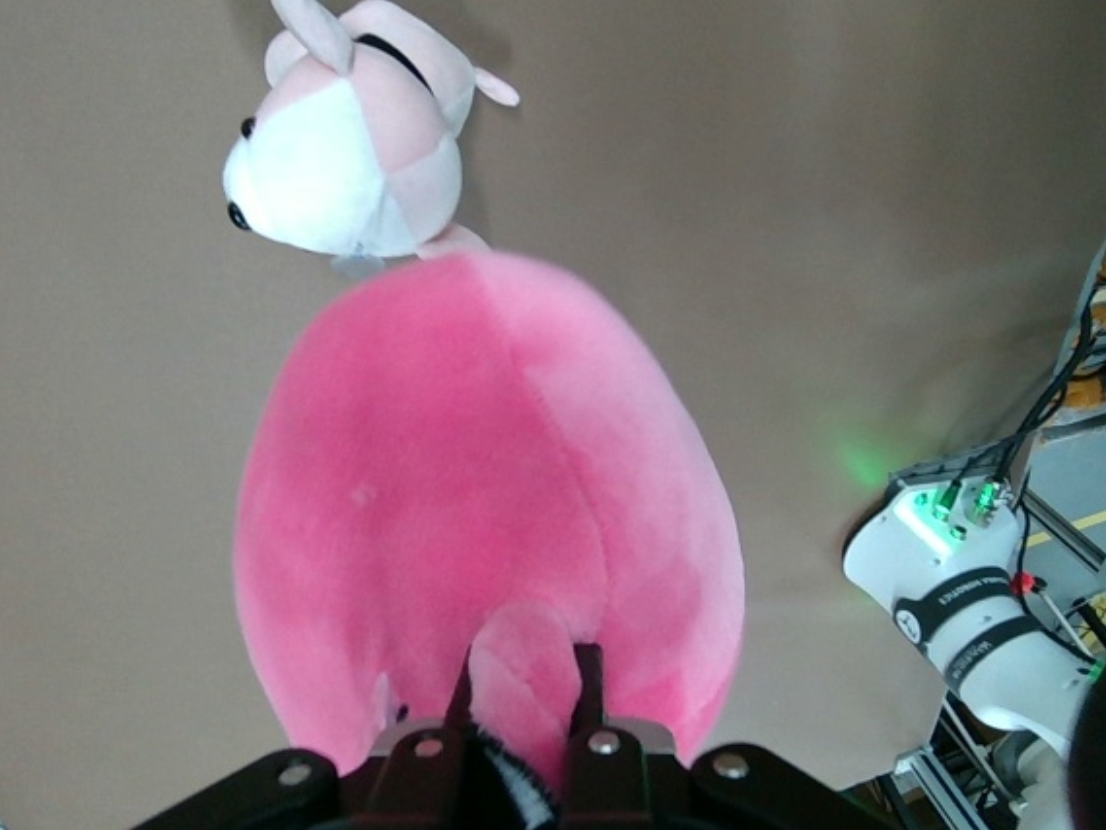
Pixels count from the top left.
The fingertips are 0.417m off the work surface.
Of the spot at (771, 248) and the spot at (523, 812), the spot at (771, 248) is lower.
